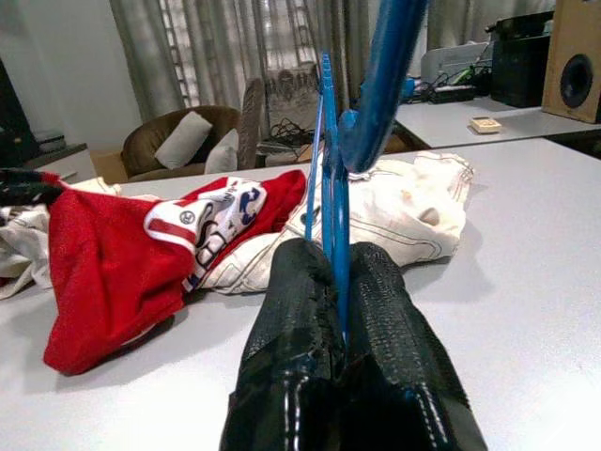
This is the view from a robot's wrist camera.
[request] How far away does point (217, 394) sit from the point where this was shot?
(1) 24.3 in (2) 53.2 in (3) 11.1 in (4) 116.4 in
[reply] (3)
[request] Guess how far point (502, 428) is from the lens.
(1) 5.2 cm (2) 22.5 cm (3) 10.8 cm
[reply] (2)
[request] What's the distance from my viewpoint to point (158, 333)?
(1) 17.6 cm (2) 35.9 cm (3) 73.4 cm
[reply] (2)
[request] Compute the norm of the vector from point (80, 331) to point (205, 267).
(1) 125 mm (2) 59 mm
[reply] (1)
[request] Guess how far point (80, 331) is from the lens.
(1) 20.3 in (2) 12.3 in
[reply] (2)
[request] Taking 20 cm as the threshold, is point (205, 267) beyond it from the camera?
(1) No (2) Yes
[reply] (2)
